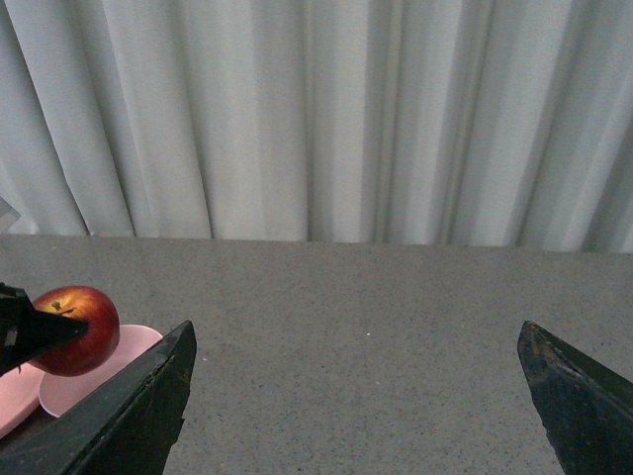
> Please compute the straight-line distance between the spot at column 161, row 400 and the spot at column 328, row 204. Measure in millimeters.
628 millimeters
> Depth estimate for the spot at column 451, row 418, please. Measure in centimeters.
40.1 centimeters
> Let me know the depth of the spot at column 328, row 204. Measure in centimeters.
69.9 centimeters
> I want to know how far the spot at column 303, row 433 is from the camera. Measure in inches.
15.2 inches
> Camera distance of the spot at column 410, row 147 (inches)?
25.6 inches
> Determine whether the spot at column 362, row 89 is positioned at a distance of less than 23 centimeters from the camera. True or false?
False
